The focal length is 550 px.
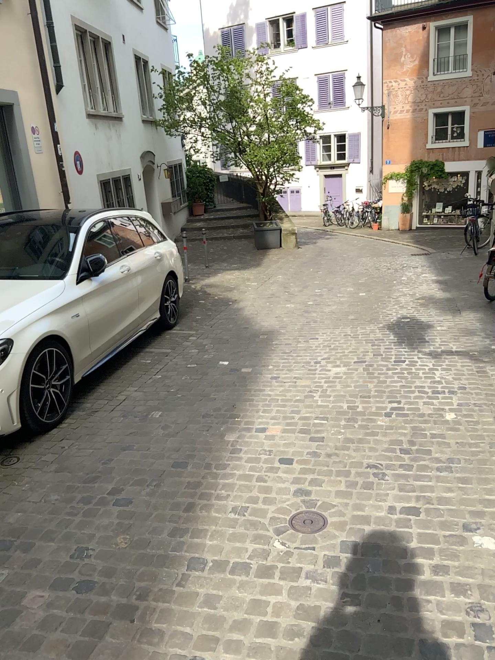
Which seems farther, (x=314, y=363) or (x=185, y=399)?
(x=314, y=363)

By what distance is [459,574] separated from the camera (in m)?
2.19

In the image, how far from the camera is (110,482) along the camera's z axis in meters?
3.11

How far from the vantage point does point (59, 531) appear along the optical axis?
2.69m

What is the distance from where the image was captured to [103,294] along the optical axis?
4.75 m

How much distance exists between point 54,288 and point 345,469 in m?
2.78

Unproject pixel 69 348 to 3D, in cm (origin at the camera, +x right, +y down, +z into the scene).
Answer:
(-136, 19, 421)

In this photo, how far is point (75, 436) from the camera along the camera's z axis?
3756 mm

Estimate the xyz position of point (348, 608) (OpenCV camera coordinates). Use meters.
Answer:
(0.38, 1.07, 2.06)

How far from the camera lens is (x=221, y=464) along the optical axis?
3223 mm

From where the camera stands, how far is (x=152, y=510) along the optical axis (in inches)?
110

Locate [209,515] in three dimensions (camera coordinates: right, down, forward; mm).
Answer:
(-186, 954, 2715)

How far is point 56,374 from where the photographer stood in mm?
4016

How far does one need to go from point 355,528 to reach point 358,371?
214 cm

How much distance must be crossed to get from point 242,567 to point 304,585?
28 cm

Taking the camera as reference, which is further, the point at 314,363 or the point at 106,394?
the point at 314,363

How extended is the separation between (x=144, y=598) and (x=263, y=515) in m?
0.71

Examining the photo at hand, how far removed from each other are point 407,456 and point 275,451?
77cm

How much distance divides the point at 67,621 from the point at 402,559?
1363 mm

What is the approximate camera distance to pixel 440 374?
14.2 feet
